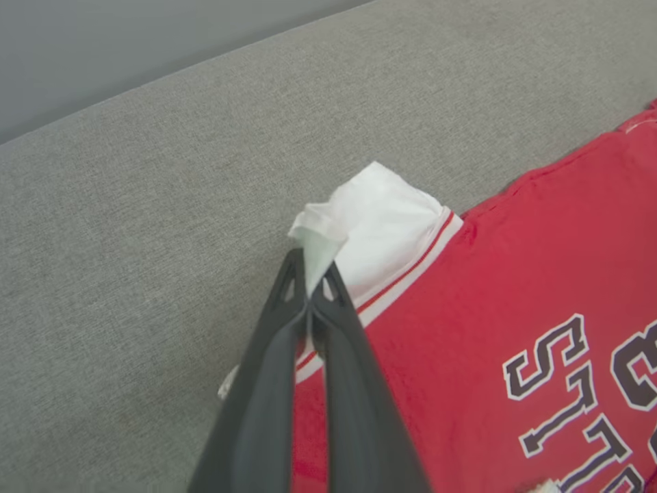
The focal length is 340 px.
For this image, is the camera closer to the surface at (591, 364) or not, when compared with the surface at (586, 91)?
yes
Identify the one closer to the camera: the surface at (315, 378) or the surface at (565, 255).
the surface at (315, 378)
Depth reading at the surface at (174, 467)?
around 0.159 m
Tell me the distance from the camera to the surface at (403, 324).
around 0.200 m
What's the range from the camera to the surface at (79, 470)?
around 0.150 m
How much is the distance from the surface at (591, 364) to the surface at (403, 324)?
around 0.125 m
